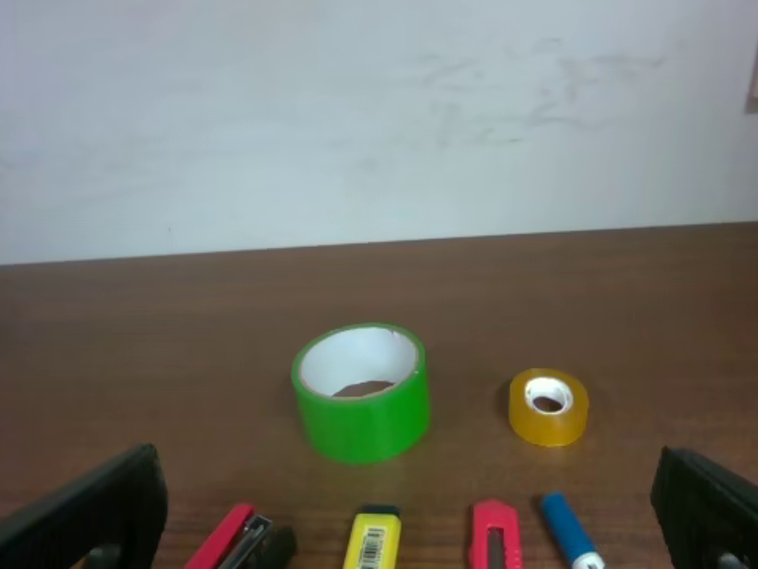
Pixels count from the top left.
Operator: If image x increased to the left instead, would the x of the green-rimmed tape roll at (363, 427) minus the x of the yellow tape roll at (550, 402) be positive or negative?
1) negative 2) positive
Robot: 2
Operator: If the green-rimmed tape roll at (363, 427) and the yellow tape roll at (550, 402) traded places, would the yellow tape roll at (550, 402) end up to the left or right of the green-rimmed tape roll at (363, 427)?
1) left 2) right
Robot: 1
